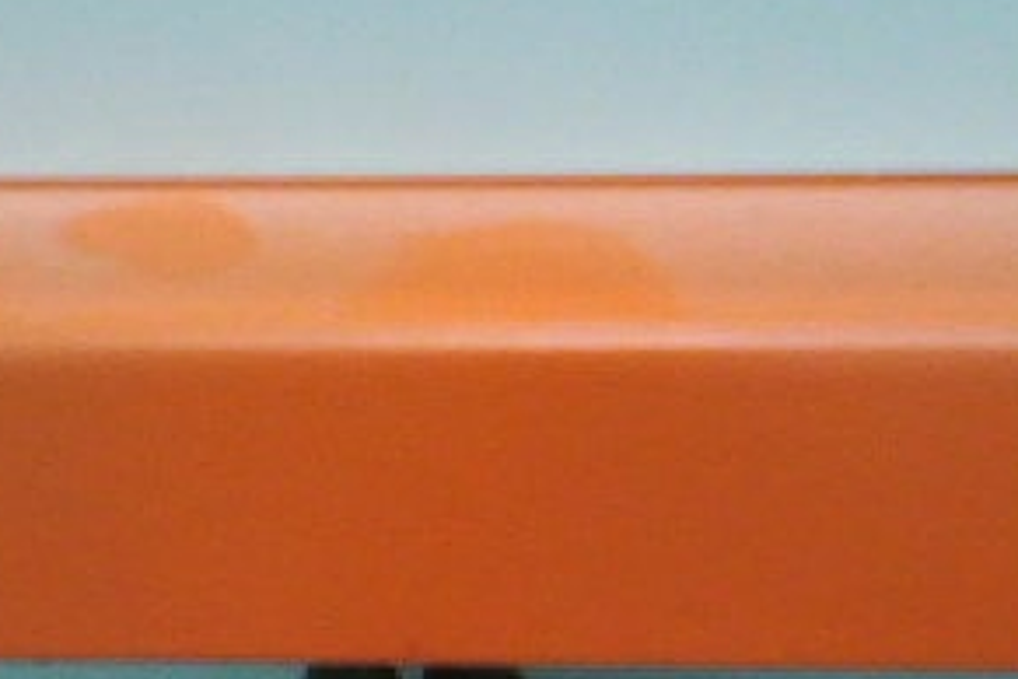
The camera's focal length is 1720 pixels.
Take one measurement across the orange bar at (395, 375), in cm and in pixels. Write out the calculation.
Real size ~ 2.6 cm
Edges: (395, 183), (395, 656)
Apparent size = 656 - 183 = 473 px
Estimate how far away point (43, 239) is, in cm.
9.0
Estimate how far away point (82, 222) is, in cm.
9.2
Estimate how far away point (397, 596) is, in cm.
9.1
